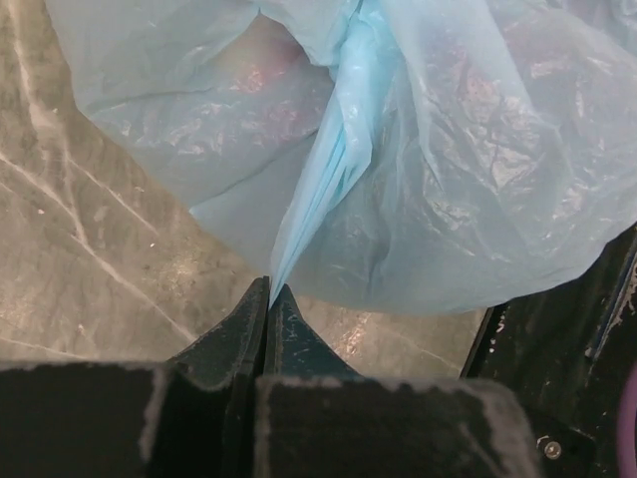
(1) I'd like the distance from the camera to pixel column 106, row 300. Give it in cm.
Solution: 21.4
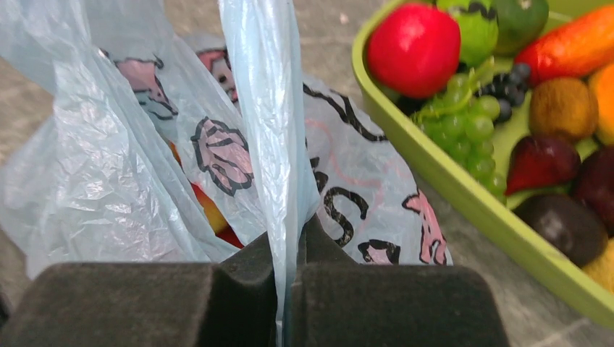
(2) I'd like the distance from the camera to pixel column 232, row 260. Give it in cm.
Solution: 8.2
